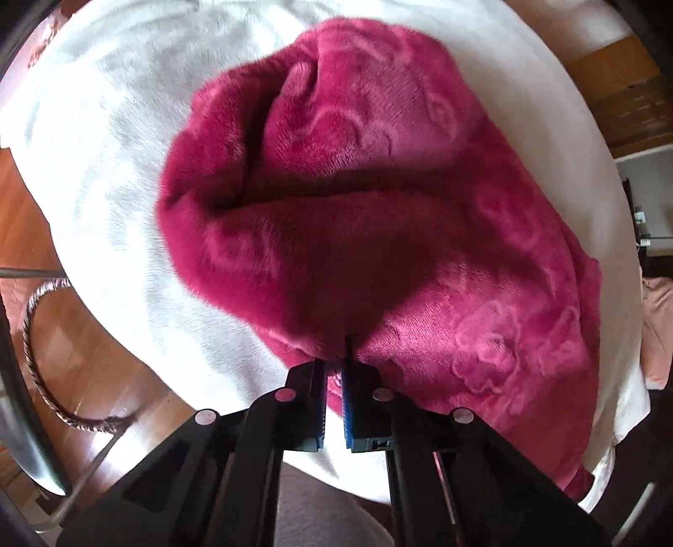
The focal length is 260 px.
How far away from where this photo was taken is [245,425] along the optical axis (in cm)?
6.2

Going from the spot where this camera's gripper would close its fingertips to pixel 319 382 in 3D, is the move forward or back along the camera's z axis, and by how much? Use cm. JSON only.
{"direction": "back", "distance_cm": 4.0}

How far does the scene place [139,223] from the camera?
0.12m

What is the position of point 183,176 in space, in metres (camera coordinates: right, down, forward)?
(-0.068, -0.047, 0.095)

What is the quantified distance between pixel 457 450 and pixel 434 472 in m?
0.01

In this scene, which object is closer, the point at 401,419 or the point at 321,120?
the point at 401,419

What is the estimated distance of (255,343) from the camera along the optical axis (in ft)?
0.47

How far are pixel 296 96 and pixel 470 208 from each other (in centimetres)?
11.2

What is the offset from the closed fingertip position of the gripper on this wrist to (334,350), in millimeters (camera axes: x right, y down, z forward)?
(0, -4, -21)

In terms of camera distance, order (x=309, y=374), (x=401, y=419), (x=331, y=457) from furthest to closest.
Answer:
(x=331, y=457), (x=309, y=374), (x=401, y=419)

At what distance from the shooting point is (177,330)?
131mm

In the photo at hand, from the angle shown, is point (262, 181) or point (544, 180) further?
point (544, 180)

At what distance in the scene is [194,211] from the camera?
0.09 meters

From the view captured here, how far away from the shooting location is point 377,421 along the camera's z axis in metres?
0.07

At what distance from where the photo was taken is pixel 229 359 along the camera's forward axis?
139mm

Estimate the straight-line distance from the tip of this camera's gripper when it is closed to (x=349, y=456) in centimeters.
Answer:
8.9

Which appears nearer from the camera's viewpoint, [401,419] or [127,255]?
[401,419]

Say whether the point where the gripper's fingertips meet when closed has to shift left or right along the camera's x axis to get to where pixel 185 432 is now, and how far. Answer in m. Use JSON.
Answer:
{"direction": "left", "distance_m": 0.045}

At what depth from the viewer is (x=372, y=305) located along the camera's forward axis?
0.390ft

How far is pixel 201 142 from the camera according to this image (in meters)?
0.09

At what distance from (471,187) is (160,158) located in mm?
184

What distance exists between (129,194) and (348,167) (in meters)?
0.13

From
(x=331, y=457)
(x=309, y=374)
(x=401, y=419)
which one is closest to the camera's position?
(x=401, y=419)

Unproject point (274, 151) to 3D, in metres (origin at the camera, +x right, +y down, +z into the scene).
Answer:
(-0.029, -0.061, 0.109)

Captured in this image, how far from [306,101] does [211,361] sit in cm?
15.2

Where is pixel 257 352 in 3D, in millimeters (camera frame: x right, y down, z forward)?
(-45, 42, 143)

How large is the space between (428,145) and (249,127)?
3.48 inches
